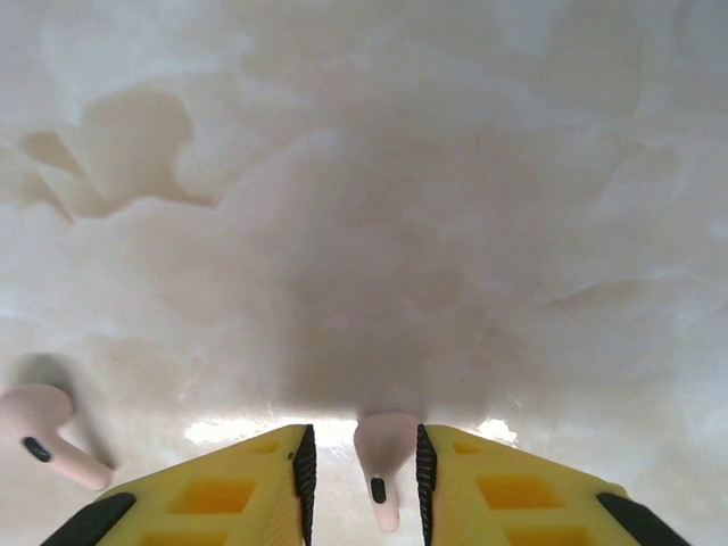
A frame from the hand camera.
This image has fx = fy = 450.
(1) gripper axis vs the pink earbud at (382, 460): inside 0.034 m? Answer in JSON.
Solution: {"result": true}
